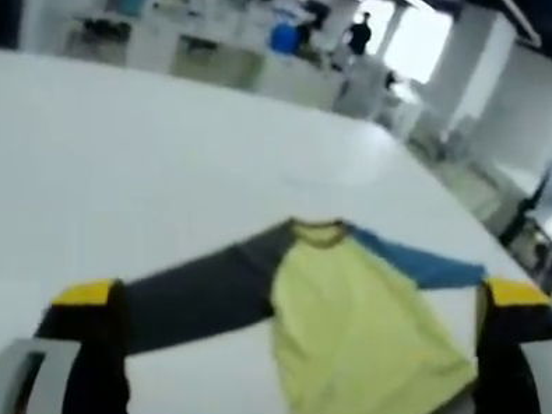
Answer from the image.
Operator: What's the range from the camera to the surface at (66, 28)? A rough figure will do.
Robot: From the viewpoint of this photo, the surface at (66, 28) is 86 in away.
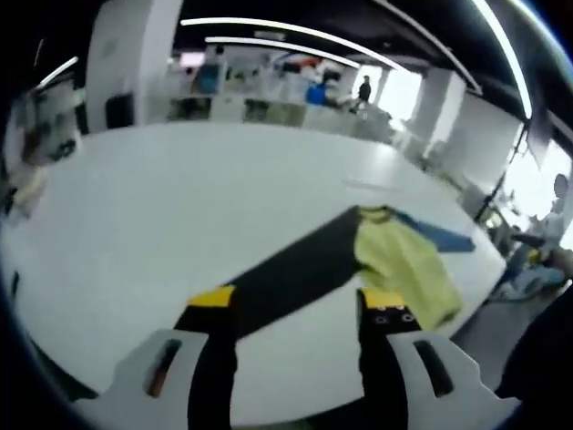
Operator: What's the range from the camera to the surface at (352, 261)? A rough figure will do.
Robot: From the viewpoint of this photo, the surface at (352, 261) is 15 in away.
